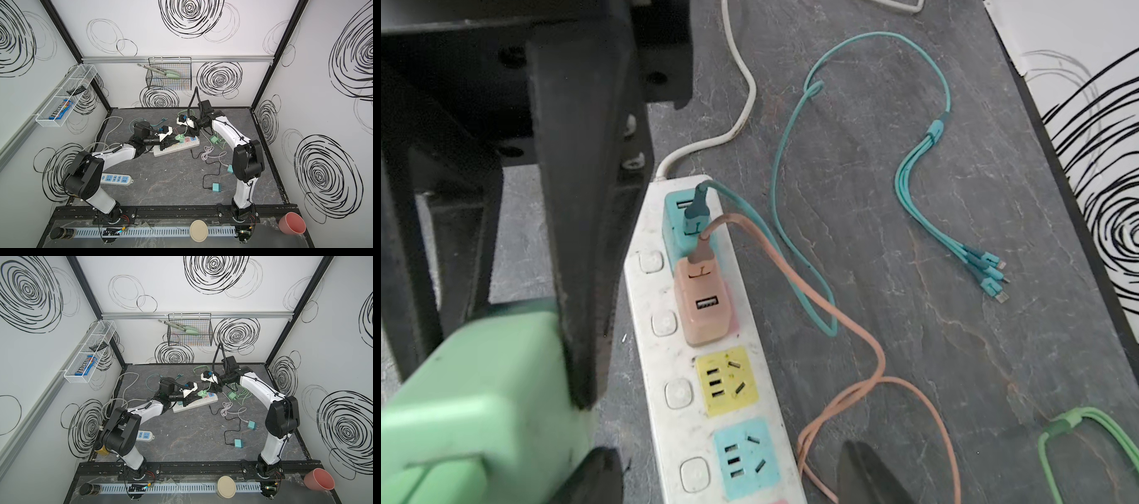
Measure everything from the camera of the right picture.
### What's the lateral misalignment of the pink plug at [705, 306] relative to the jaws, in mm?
Best guess: 14 millimetres to the left.

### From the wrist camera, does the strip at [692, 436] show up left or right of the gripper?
Left, no doubt.

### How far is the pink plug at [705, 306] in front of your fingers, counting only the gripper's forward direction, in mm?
The pink plug at [705, 306]: 132 millimetres.

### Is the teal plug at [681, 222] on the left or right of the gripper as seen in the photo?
Left, I think.

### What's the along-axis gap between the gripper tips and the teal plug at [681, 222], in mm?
Roughly 167 millimetres ahead of the tips.

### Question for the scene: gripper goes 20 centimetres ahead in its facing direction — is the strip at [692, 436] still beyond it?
no

